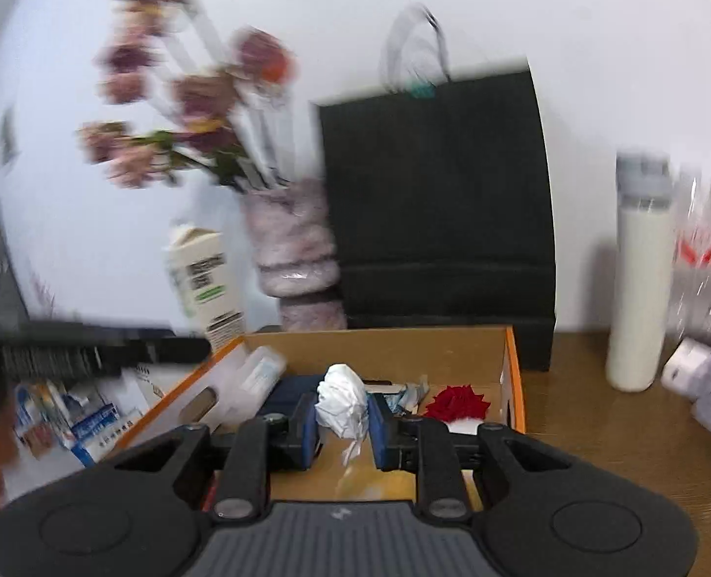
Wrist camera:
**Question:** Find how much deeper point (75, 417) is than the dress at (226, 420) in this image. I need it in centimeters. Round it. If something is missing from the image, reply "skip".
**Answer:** skip

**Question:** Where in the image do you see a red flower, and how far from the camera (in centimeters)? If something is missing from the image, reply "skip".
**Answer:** (459, 403), 30 cm

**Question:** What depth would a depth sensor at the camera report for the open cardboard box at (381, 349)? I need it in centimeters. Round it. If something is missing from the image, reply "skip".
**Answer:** 39 cm

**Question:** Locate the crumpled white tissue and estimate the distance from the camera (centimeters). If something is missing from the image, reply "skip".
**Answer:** (342, 401), 14 cm

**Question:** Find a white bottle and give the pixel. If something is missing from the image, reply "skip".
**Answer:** (638, 276)

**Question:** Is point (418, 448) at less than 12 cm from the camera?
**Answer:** yes

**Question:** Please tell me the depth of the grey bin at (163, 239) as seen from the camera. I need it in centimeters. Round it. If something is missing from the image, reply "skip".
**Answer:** skip

